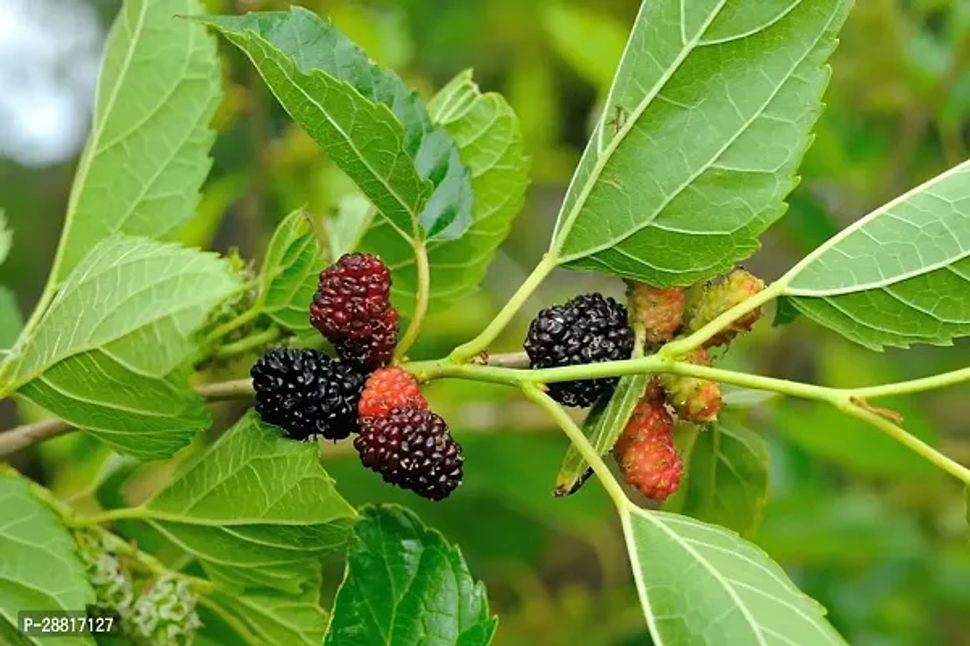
Q: For the log: distance between the unripe green mulberry at x=722, y=304 and the young leaf at x=360, y=120 in inches? Return JSON.
A: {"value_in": 2.7}
Q: Can you estimate how wide the unripe green mulberry at x=722, y=304 actually is in inches? Return JSON.
A: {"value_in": 0.4}
Q: Quick one: depth of the green stem at x=722, y=322 in inches? Return JSON.
A: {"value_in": 11.2}
Q: longest dimension the young leaf at x=360, y=120
(Unit: inches) Return JSON.
A: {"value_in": 2.0}
Q: What is the true length of the green stem at x=722, y=322, not its size in pixels in inches? Return JSON.
A: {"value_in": 0.9}
